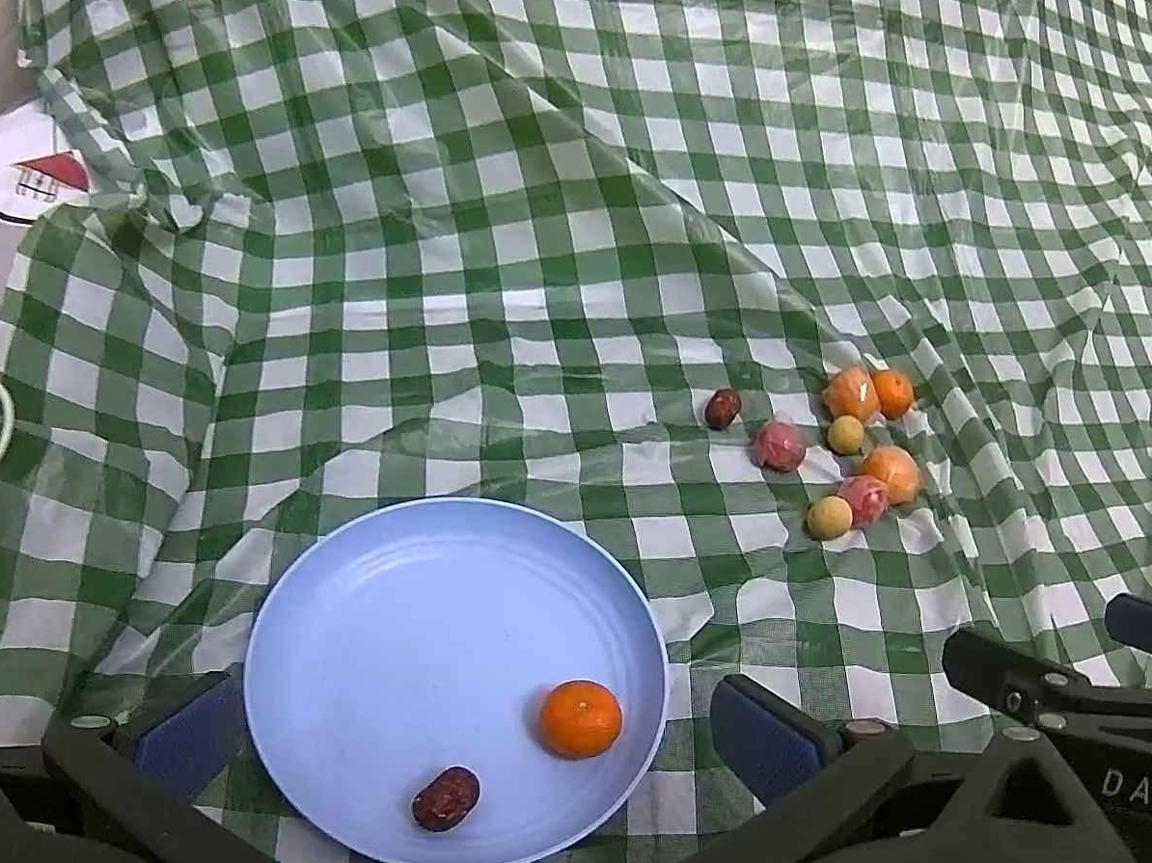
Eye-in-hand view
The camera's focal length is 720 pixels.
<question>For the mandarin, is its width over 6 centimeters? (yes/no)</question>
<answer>no</answer>
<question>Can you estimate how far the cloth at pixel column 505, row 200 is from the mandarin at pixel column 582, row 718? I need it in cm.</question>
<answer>It comes to 40.0 centimeters.</answer>
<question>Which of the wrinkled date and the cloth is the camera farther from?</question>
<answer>The cloth is the more distant one.</answer>
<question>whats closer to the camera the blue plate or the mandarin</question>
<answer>I'd say the mandarin.</answer>
